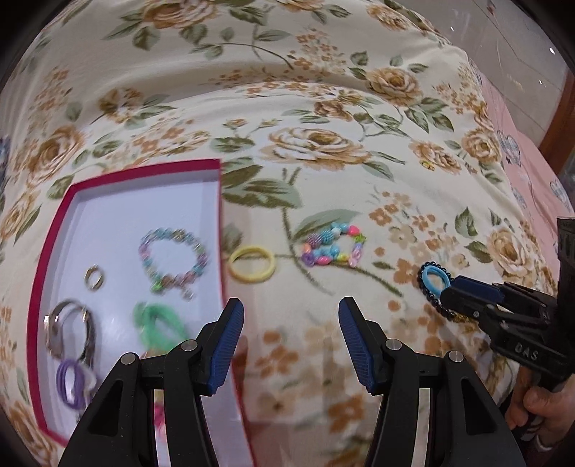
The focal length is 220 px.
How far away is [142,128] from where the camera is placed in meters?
0.294

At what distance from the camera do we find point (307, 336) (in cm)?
15.6

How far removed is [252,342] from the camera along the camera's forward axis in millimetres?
150

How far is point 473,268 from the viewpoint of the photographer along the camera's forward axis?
0.209 meters

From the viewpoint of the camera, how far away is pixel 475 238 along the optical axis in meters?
0.242

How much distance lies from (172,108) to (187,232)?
316 millimetres

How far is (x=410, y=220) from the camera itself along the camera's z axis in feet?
0.799

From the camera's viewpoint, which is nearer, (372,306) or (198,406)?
(198,406)

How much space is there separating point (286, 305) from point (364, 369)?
103 mm

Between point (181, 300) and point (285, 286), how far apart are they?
86 millimetres

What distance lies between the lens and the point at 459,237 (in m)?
0.240

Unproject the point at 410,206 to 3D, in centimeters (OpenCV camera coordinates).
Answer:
(15.6, -5.2, 25.7)

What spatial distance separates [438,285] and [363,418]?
0.500ft

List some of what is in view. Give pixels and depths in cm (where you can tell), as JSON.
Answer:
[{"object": "yellow hair tie", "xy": [251, 264]}, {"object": "purple hair tie", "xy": [69, 385]}, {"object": "pastel bead bracelet", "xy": [174, 260]}, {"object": "red-rimmed white tray", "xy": [143, 172], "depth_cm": 20.2}, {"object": "green hair tie", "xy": [160, 325]}, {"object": "small ring", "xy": [93, 277]}]

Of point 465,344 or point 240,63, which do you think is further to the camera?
point 240,63

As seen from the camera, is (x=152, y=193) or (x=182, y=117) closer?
(x=152, y=193)

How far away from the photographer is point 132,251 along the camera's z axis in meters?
0.171

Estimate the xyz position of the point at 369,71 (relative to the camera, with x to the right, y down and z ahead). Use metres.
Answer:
(0.208, -0.460, 0.420)
